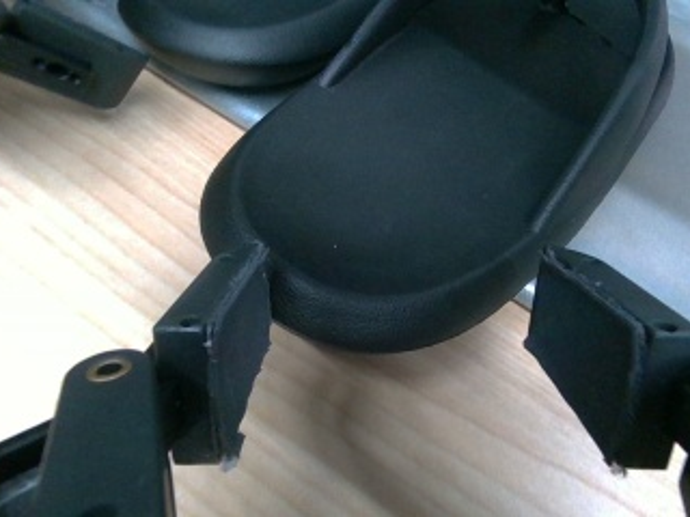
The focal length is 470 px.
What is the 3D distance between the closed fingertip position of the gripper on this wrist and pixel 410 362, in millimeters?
40

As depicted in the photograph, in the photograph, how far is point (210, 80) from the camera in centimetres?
16.8

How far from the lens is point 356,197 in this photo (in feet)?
0.453

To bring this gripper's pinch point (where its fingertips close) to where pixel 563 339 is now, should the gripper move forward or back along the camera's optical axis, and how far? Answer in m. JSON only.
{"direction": "back", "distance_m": 0.027}

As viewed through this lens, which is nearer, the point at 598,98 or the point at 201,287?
the point at 201,287

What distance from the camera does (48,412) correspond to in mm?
121

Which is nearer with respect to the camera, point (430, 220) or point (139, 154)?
point (430, 220)

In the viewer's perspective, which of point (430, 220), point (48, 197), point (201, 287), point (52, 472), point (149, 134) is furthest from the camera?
point (149, 134)

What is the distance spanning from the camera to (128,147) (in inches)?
6.70

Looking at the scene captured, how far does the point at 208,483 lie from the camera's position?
0.386 feet

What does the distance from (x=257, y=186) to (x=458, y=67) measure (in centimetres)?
9.6

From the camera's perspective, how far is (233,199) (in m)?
0.120

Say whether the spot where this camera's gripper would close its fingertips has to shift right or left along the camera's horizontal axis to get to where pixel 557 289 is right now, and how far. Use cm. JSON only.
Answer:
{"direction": "right", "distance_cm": 2.8}

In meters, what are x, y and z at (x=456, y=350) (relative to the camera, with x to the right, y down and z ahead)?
(0.035, 0.029, 0.147)

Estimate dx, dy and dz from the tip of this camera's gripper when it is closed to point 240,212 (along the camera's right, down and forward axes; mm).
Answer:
(-37, -18, 5)

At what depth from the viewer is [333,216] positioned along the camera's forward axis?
130 millimetres

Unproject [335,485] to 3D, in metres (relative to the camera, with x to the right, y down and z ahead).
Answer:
(-0.002, 0.059, 0.121)

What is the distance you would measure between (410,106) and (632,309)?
116 millimetres

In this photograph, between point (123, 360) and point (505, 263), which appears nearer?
point (123, 360)

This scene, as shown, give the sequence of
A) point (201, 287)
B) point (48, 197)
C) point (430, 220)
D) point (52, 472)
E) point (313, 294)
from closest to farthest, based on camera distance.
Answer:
1. point (52, 472)
2. point (201, 287)
3. point (313, 294)
4. point (430, 220)
5. point (48, 197)

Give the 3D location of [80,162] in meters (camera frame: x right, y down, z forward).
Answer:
(-0.091, -0.033, 0.164)

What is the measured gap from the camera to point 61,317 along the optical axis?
0.135 meters

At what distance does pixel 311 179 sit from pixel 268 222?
1.09 inches

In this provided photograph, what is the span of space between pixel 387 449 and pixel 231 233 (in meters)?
0.072

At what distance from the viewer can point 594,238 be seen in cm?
17.7

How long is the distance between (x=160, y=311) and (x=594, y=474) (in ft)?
0.441

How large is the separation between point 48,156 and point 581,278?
0.558 ft
